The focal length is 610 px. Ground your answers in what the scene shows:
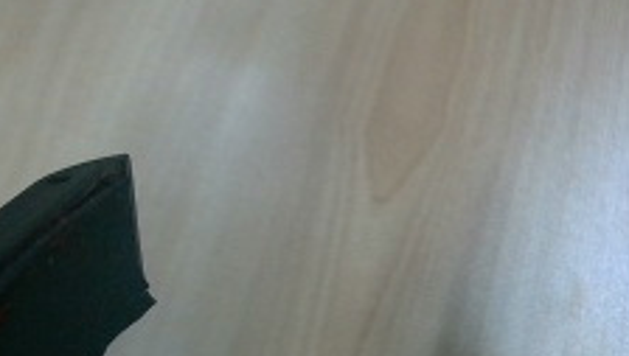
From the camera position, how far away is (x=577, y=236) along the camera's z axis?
0.548 ft

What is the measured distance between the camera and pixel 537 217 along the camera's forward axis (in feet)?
0.559

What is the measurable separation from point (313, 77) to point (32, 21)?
101 millimetres

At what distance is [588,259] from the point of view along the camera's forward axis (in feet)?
0.539

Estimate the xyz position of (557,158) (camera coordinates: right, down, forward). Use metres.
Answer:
(0.073, -0.006, 0.177)

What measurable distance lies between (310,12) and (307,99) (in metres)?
0.034

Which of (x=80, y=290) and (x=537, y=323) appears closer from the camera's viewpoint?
(x=80, y=290)

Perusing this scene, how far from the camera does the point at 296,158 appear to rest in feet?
0.606

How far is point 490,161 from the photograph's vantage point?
0.178 metres

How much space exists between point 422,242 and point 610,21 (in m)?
0.101

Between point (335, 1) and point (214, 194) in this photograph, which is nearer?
point (214, 194)

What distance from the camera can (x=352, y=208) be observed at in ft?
0.580

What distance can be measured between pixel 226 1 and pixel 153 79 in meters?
0.038

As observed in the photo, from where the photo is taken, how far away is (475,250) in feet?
0.551

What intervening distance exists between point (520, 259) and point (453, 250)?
1.9 centimetres

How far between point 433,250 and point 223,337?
6.2cm

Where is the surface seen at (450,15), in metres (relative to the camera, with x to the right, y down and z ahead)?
(0.046, -0.055, 0.200)

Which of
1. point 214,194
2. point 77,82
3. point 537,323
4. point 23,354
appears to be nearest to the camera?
point 23,354

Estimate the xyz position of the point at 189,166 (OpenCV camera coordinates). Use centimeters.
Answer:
(-3.7, -0.3, 18.7)

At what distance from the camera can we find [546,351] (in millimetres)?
156

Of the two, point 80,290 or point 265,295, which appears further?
point 265,295

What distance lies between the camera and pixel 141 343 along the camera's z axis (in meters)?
0.168

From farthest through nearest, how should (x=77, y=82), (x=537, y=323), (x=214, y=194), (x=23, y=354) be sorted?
(x=77, y=82) > (x=214, y=194) > (x=537, y=323) > (x=23, y=354)
